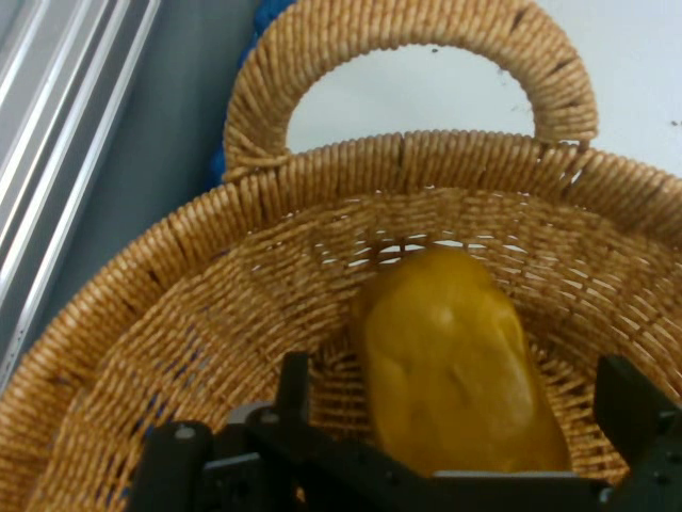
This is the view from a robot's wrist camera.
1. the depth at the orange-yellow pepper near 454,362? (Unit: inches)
7.2 in
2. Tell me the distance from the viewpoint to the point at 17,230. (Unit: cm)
33.4 cm
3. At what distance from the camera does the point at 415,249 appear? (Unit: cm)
22.3 cm
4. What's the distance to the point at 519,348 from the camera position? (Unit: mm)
184 mm
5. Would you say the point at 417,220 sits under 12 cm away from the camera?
no
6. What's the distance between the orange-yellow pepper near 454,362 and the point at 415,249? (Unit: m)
0.053 m
